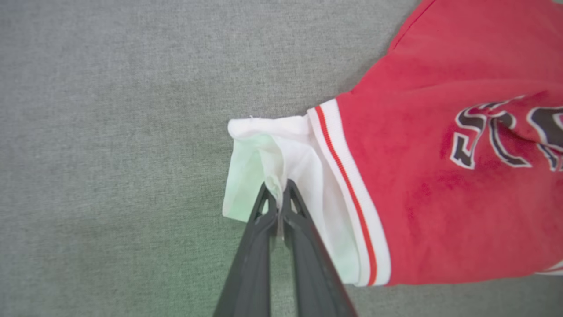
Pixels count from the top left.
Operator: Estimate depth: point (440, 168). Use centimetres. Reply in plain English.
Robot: The camera is 12.6 cm from point (440, 168).
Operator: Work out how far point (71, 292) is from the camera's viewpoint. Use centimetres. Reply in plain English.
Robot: It's about 11.2 cm away.
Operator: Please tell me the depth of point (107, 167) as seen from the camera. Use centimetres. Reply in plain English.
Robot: Approximately 12.6 cm.
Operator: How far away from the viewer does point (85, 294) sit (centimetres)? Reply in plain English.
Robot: Close to 11.2 cm.
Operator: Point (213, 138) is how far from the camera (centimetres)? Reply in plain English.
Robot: It's roughly 13.4 cm from the lens.
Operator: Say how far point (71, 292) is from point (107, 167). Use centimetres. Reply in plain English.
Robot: roughly 7.2 cm
